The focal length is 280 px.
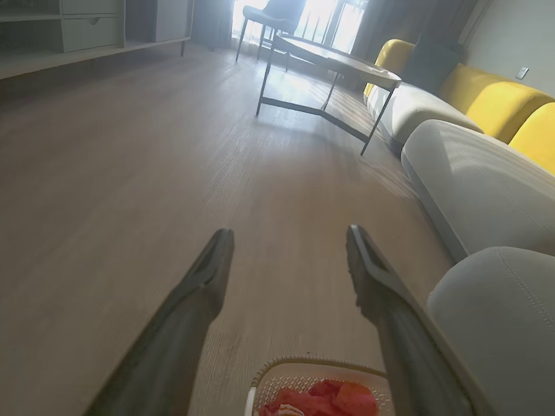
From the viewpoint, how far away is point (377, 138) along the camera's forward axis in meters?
1.863

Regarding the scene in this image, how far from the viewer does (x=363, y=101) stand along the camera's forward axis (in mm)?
2587

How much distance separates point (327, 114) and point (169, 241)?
4.078 feet

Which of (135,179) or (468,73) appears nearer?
(135,179)

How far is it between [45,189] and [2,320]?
0.393 m

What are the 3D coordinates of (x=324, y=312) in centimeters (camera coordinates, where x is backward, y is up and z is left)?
(-71.7, -26.5, -11.9)

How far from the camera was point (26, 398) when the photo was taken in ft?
1.530

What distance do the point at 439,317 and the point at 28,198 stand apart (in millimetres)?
1059

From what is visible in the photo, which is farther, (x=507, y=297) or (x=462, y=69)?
(x=462, y=69)

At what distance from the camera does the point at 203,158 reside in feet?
3.702

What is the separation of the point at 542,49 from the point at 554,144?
1087mm

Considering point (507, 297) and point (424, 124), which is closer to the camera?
point (507, 297)

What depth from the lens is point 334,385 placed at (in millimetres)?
480

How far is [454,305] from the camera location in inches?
22.85

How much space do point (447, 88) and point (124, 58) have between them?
238.7 cm

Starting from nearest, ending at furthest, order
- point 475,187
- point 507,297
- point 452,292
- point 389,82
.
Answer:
point 507,297, point 452,292, point 475,187, point 389,82

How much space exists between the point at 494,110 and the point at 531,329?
5.316 ft

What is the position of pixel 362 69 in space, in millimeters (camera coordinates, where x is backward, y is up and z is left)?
(-1399, 718, -437)

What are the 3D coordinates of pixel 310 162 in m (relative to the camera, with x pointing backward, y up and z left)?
(-1.329, 0.217, -0.157)

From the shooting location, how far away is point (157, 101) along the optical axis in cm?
144.0

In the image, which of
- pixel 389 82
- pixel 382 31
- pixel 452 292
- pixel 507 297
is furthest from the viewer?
pixel 382 31

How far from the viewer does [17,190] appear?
2.533ft

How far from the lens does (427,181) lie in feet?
3.949
